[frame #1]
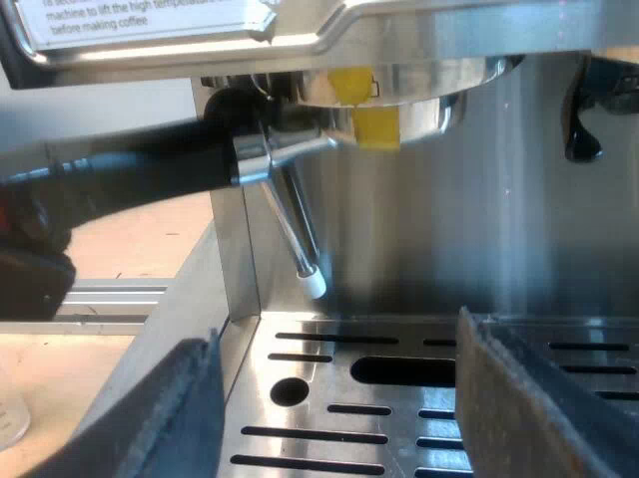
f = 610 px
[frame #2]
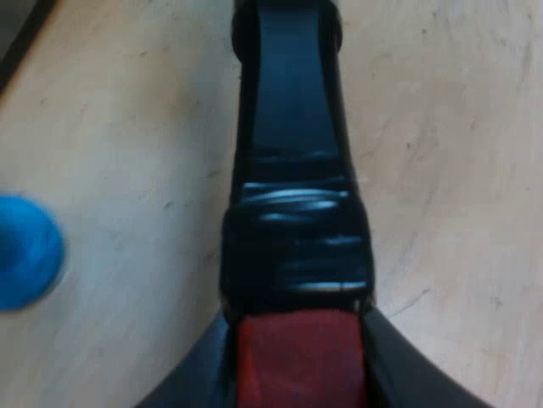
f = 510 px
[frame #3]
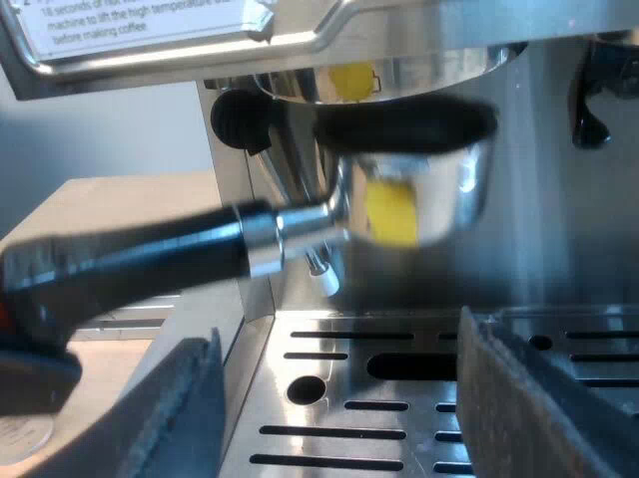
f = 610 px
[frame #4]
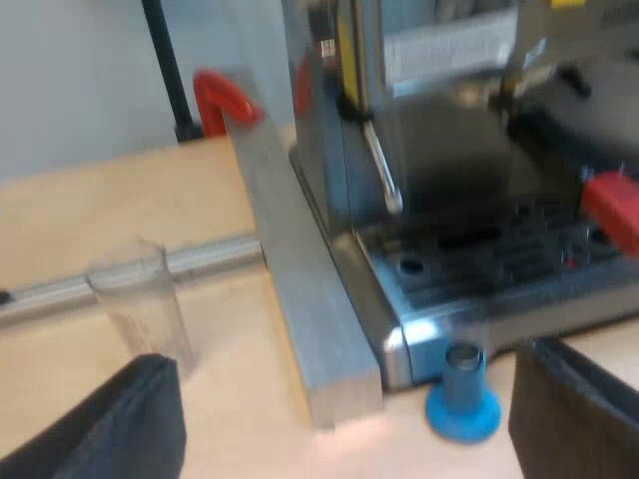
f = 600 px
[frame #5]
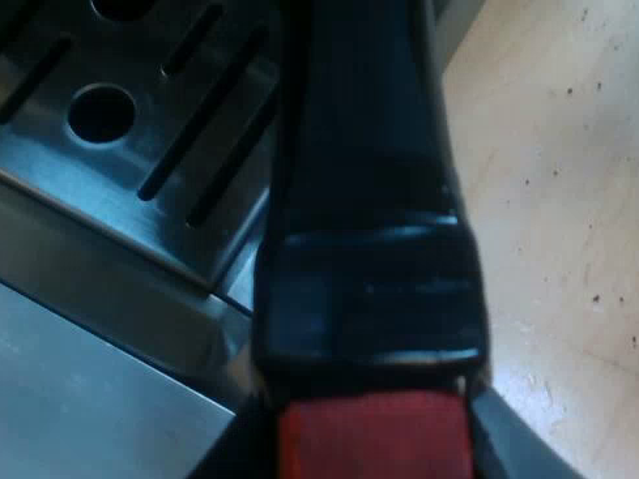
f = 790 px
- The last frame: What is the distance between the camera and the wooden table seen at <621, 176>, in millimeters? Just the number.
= 284
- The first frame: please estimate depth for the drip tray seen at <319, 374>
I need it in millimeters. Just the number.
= 303
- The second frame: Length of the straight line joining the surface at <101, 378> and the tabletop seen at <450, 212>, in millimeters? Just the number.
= 171
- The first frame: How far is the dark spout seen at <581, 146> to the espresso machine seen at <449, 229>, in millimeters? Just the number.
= 74
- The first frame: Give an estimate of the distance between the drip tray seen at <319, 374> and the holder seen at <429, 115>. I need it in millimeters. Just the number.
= 154
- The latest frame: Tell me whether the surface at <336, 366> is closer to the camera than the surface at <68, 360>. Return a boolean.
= true
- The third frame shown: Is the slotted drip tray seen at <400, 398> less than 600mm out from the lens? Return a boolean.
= true
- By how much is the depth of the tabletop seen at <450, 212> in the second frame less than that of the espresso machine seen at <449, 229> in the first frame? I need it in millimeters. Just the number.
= 55
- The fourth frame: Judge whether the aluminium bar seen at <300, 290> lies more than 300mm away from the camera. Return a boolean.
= true
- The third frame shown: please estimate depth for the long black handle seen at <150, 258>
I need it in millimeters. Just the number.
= 201
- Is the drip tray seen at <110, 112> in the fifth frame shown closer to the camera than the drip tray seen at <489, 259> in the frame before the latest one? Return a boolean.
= true
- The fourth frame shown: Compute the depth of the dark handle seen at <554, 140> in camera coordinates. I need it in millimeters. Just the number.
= 324
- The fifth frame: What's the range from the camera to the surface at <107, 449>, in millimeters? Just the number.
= 201
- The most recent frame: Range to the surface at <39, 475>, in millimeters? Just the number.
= 199
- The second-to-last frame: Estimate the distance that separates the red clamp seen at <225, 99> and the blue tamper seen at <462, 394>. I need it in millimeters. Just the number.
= 466
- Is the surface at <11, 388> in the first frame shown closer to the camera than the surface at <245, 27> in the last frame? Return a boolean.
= false
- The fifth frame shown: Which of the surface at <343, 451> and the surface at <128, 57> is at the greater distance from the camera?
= surface at <128, 57>
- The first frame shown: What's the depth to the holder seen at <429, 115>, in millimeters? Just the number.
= 196
